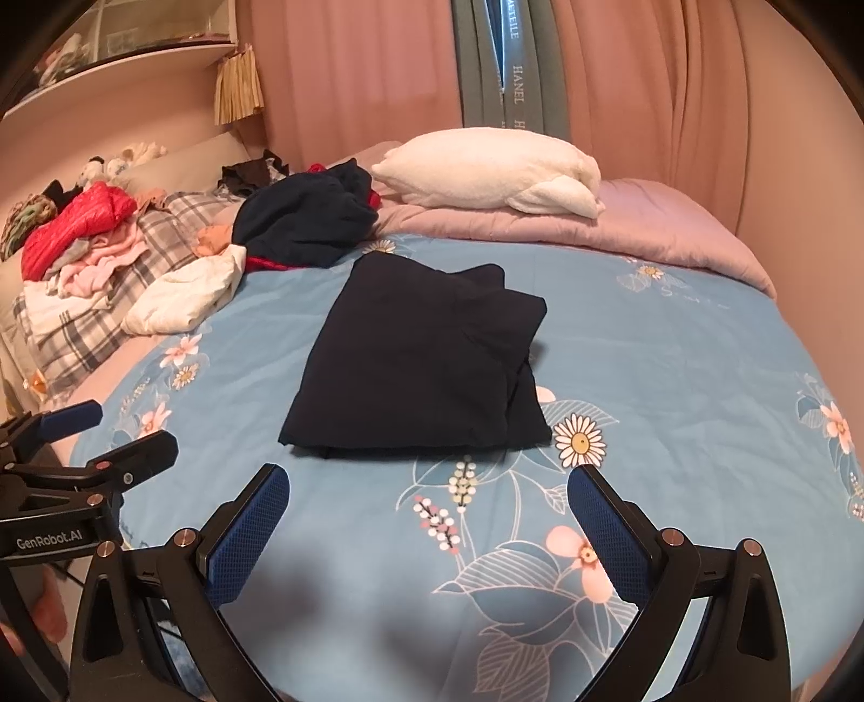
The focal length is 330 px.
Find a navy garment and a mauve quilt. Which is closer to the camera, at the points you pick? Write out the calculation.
Navy garment: pixel (416, 368), depth ≈ 32.6 cm
Mauve quilt: pixel (621, 227), depth ≈ 55.9 cm
Compare the depths: 32.6 < 55.9
Answer: navy garment
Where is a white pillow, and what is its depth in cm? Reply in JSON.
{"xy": [492, 168], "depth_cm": 56.8}
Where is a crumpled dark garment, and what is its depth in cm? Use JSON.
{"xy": [308, 216], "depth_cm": 60.0}
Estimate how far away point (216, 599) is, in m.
0.055
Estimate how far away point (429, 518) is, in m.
0.245
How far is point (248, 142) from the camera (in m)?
1.164
